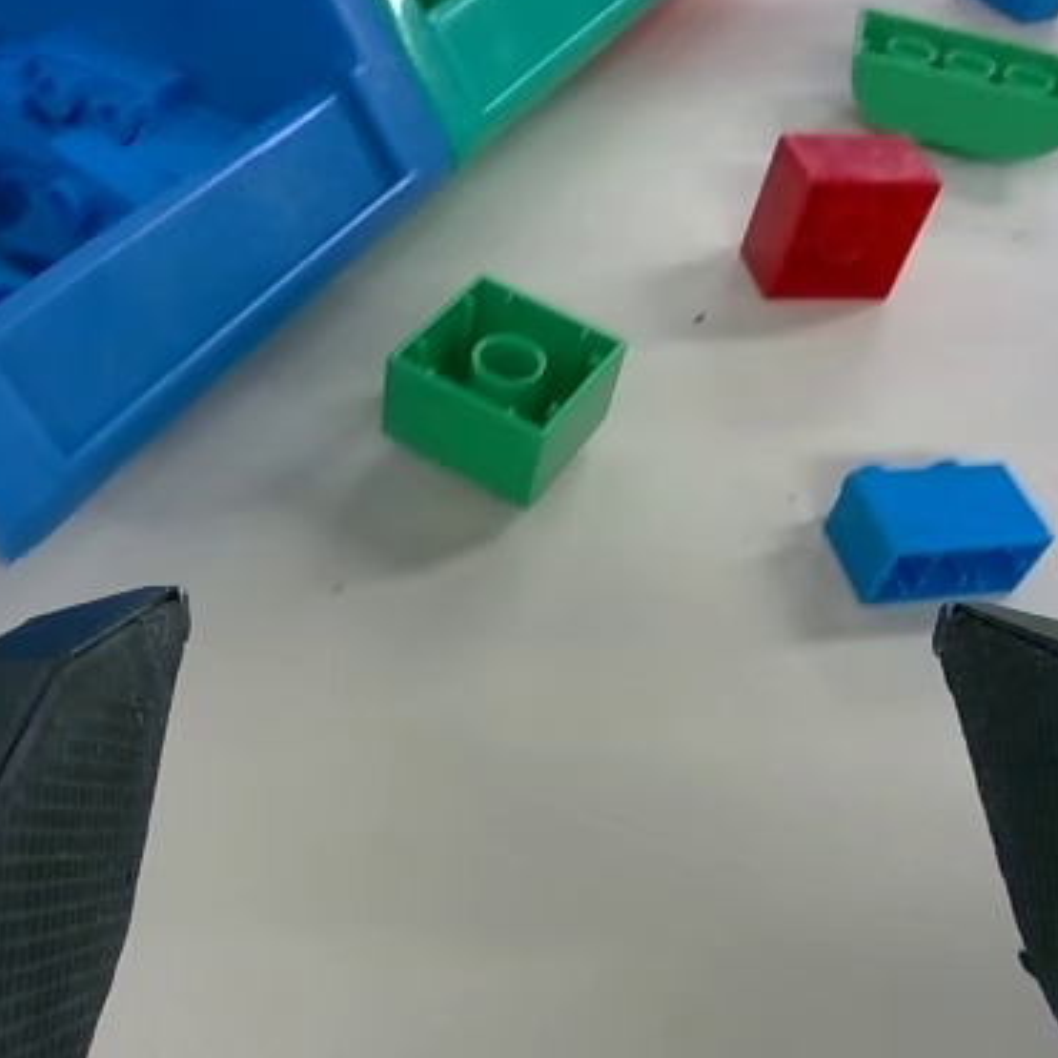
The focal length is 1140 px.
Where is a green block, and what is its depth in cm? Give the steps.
Position in the image: (501, 387)
Edges: (412, 340), (589, 434)
Size in pixels = sqrt((589 - 412)^2 + (434 - 340)^2) = 200 px
Real size: about 3.6 cm
Distance = focal length * real size / size in pixels = 1140 * 3.6 / 200 = 20.5 cm
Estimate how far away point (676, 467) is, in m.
0.22
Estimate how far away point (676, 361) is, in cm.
23.9
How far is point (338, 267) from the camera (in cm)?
20.6
